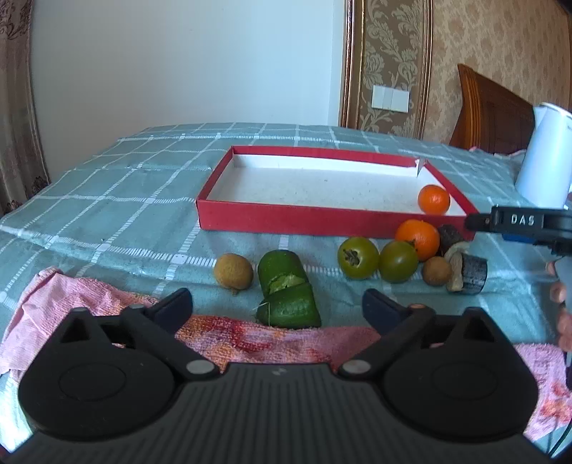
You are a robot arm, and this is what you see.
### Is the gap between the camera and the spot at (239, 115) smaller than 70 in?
Yep

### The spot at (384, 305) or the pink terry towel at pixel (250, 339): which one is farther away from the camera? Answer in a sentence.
Ranking the spot at (384, 305) and the pink terry towel at pixel (250, 339) by depth, the farther comes out as the pink terry towel at pixel (250, 339).

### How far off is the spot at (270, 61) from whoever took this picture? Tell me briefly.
The spot at (270, 61) sits 31.6 in from the camera.

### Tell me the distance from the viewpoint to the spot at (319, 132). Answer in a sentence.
The camera sees the spot at (319, 132) at a depth of 25.3 in.

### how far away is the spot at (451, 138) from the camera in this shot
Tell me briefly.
The depth at the spot at (451, 138) is 41.3 in.

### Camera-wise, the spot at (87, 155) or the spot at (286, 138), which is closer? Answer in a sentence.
In the comparison between the spot at (87, 155) and the spot at (286, 138), the closer to the camera is the spot at (286, 138).

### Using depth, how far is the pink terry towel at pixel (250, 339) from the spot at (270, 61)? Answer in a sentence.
Between the pink terry towel at pixel (250, 339) and the spot at (270, 61), the distance is 36.1 in.

